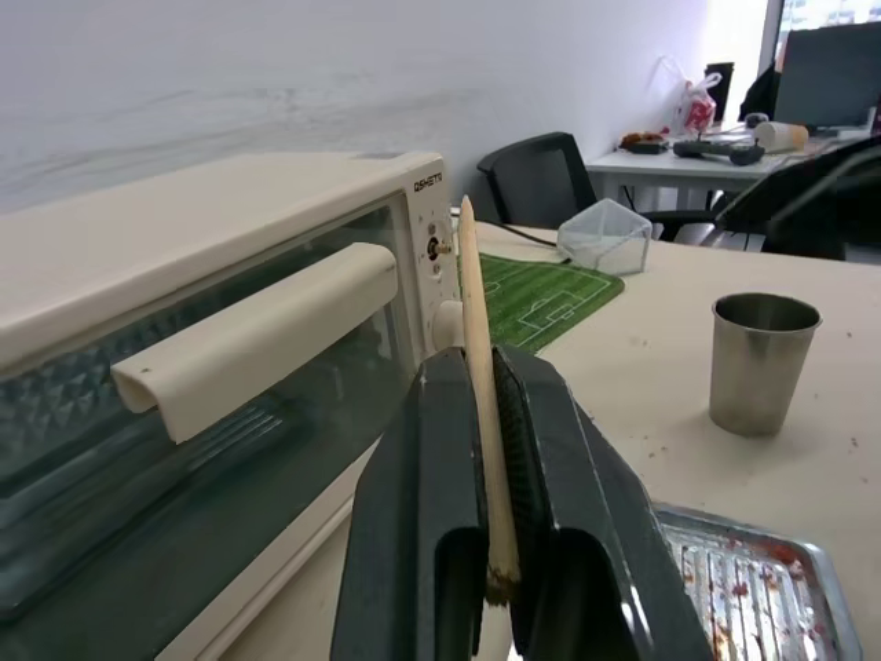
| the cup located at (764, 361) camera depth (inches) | 13.1 |
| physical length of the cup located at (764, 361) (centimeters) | 9.6 |
